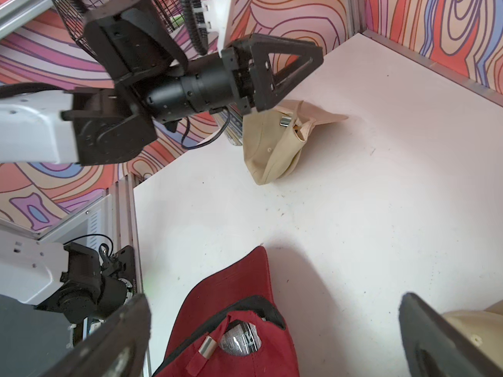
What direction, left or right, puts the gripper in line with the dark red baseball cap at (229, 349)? left
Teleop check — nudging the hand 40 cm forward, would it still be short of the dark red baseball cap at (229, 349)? no
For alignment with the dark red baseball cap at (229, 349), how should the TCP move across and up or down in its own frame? left: 6.8 cm, down: 29.1 cm
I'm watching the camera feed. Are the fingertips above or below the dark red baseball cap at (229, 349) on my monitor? above
